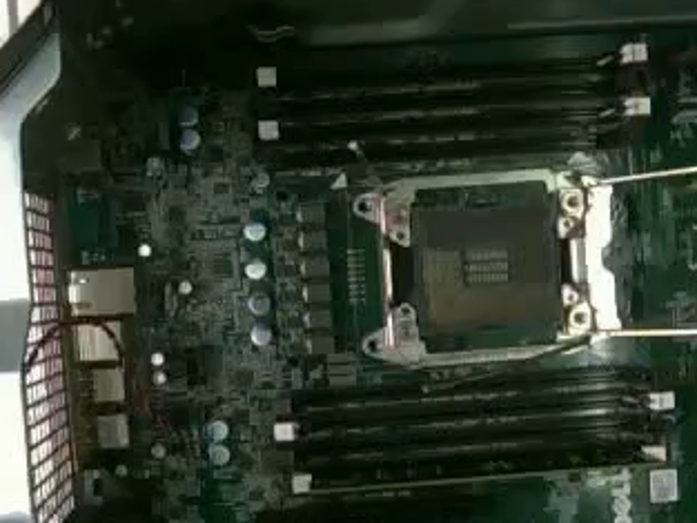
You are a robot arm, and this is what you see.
which is deeper the spot at pixel (395, 388) or the spot at pixel (45, 317)
the spot at pixel (395, 388)
Depth reading at the spot at pixel (145, 343)? Answer in centimeters.
34.2 centimetres
What's the depth of the spot at pixel (448, 348) in this frame? Answer in centimeters.
35.5 centimetres
Is the camera more than 80 centimetres away from the spot at pixel (348, 510)?
no
Estimate the distance from the camera to the spot at pixel (684, 90). Answer in centimeters.
36.9 centimetres
Need depth of the spot at pixel (94, 443) from the camera. Answer in centimeters.
32.5 centimetres
